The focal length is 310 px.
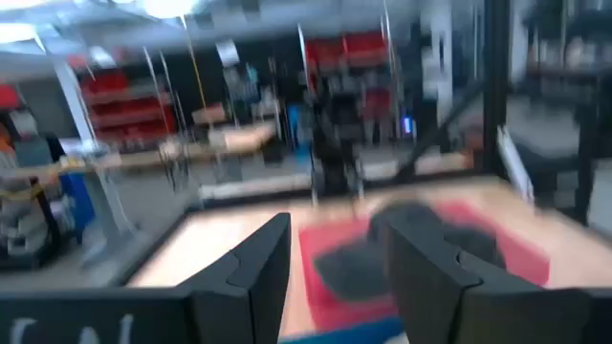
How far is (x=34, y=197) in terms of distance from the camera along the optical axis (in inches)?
108.50

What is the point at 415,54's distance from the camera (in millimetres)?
3601

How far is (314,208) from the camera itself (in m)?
0.704

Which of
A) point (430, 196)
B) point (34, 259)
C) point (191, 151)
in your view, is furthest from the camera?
point (34, 259)

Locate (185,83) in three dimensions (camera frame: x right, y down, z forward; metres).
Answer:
(-1.536, -1.136, 3.829)

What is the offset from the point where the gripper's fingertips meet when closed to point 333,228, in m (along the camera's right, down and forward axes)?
(0.026, 0.061, 0.352)

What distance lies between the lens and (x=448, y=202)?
63.6 centimetres

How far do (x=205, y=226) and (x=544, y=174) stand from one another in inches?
31.10

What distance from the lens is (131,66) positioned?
3.800 metres

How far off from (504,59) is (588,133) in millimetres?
268

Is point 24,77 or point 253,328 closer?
point 253,328

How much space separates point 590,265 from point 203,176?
302.1cm

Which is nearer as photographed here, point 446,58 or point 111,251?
point 111,251

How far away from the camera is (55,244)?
282.6cm

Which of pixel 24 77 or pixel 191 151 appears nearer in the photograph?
pixel 191 151

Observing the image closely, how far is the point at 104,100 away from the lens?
387.4 centimetres

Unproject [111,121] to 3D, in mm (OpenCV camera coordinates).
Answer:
(-2529, -682, 3935)

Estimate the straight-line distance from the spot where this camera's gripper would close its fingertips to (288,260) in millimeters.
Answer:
24

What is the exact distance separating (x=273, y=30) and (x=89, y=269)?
3.076m

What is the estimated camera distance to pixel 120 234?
2.960 m

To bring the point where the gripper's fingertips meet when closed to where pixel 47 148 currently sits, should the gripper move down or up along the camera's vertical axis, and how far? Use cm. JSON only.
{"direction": "up", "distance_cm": 24.7}

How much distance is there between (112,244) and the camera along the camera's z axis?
2821 mm

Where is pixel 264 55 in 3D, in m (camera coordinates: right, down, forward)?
(-0.536, -1.443, 3.741)

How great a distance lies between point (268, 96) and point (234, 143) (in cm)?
167.9

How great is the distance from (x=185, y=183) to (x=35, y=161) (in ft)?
4.065

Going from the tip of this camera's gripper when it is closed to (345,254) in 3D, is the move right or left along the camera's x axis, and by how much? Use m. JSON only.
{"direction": "right", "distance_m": 0.033}

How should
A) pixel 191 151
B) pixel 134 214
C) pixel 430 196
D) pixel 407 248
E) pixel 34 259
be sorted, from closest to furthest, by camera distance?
pixel 407 248
pixel 430 196
pixel 191 151
pixel 34 259
pixel 134 214
